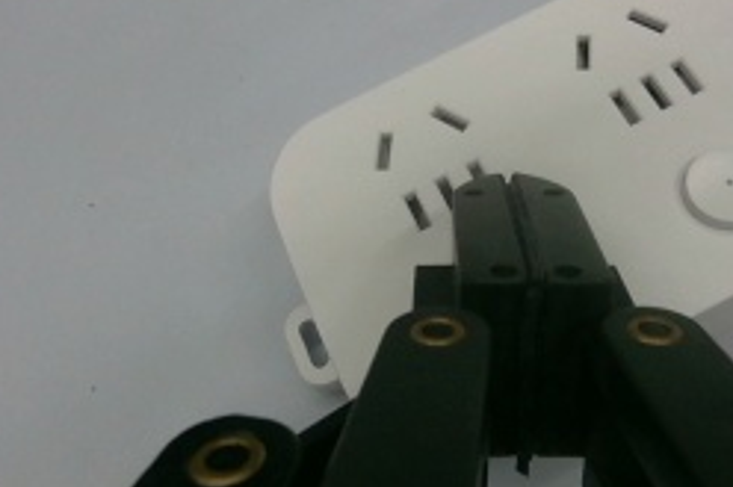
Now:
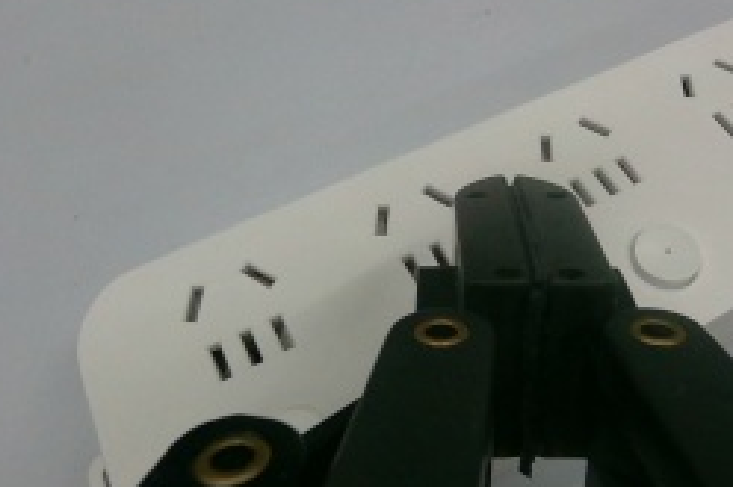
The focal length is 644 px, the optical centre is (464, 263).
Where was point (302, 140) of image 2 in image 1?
out of view
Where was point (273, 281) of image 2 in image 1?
[465, 125]
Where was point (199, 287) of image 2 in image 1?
[388, 134]
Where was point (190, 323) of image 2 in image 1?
[382, 171]
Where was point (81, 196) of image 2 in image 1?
[242, 57]
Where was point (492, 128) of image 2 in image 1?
out of view
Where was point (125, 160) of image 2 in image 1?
[281, 17]
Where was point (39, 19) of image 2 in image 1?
out of view
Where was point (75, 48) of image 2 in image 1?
out of view
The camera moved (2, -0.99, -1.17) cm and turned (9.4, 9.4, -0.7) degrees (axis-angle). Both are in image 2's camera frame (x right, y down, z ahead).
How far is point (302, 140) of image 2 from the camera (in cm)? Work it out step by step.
Same point in image 1: out of view, so can't triangulate
Estimated depth ~ 18.9 cm
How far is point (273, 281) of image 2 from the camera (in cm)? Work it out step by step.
Same point in image 1: (465, 125)
Lens distortion: small
Corrected for the turn = (465, 125) rotated by (-9.4, -9.4, 0.7) degrees = (360, 231)
Parallax in x = 360 - 273 = 87 px
Pixels from centre = 360 - 464 = -104 px
Depth = (focal length * move right - pixels from centre * move ahead) / parallax = (644 * 2 - (-104) * (-1.17)) / 87 = (1288 - 121.68) / 87 = 1166.32 / 87 = 13.4 cm
